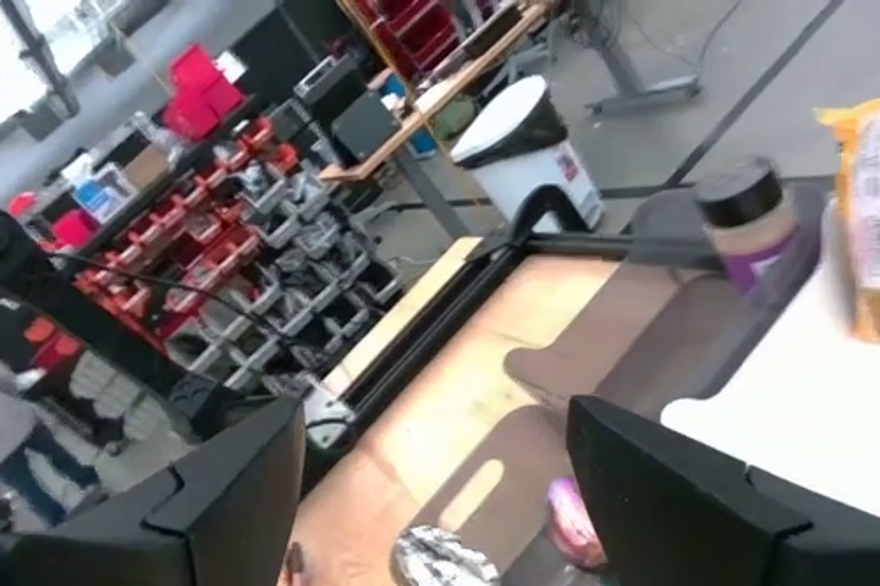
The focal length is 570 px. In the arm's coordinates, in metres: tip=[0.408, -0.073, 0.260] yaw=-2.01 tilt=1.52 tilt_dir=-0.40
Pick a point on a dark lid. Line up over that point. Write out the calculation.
Dark lid: at (738, 194)
Spot straight below the gripper: below the image
Gap right in the image ≈ 0.146 m
Gap up in the image ≈ 0.237 m
Image right, in the arm's axes = (cos(yaw), sin(yaw)) = (cos(-2.01), sin(-2.01)) = (-0.425, -0.905)
Image up, in the arm's axes = (-sin(yaw), cos(yaw)) = (0.905, -0.425)
Move = gap right · image right + gap up · image up = 0.146 · (-0.425, -0.905) + 0.237 · (0.905, -0.425) = (0.152, -0.233) m
Goal = tip + move = (0.408, -0.073) + (0.152, -0.233) = (0.560, -0.306) m
Length of the move = √(0.152² + (-0.233)²) = 0.278 m
Lined up before moving (within 0.02 m)? 0.278 ≥ 0.02, so no
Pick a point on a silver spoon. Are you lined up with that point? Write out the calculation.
Silver spoon: at (449, 571)
Spot straight below the gripper: below the image
Gap right in the image ≈ -0.113 m
Gap up in the image ≈ 0.151 m
Image right, in the arm's axes = (cos(yaw), sin(yaw)) = (cos(-2.01), sin(-2.01)) = (-0.425, -0.905)
Image up, in the arm's axes = (-sin(yaw), cos(yaw)) = (0.905, -0.425)
Move = gap right · image right + gap up · image up = -0.113 · (-0.425, -0.905) + 0.151 · (0.905, -0.425) = (0.185, 0.038) m
Goal = tip + move = (0.408, -0.073) + (0.185, 0.038) = (0.593, -0.035) m
Length of the move = √(0.185² + 0.038²) = 0.189 m
Lined up (within 0.02 m)? 0.189 ≥ 0.02, so no
